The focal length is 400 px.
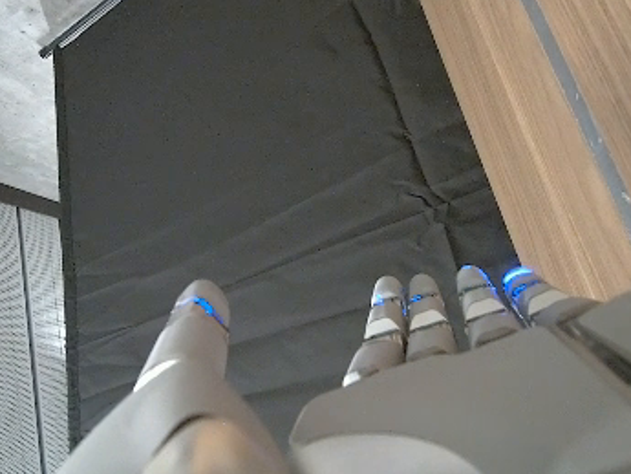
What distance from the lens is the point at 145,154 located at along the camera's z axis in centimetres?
88.3

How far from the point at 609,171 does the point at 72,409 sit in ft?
3.050

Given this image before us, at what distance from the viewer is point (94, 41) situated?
1.029m

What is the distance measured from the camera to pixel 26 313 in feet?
4.996

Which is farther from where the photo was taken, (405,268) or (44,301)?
(44,301)

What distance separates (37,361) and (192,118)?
121.2 cm

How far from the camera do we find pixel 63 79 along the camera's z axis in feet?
3.429

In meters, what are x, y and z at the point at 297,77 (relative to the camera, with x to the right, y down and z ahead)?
(-0.034, -0.273, 0.771)

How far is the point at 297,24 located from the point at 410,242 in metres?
0.453

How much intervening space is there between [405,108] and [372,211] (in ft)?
0.539

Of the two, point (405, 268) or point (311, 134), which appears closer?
point (405, 268)

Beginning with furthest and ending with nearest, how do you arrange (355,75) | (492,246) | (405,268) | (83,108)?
(83,108) > (355,75) > (405,268) > (492,246)

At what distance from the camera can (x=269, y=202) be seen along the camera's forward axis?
743 mm

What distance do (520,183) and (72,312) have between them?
2.866ft

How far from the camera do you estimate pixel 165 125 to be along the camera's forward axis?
87.7 cm

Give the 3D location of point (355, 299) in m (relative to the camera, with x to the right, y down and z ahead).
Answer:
(0.065, 0.093, 0.651)

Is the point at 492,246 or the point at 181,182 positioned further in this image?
the point at 181,182

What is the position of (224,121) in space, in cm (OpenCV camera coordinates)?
(-18.2, -21.1, 81.8)

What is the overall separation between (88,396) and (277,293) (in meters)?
0.438

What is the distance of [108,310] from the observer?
2.706 feet

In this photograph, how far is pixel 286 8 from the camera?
81.0 cm

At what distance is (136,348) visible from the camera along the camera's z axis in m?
0.780

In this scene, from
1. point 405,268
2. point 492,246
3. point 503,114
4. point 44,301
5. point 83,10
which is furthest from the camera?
point 44,301
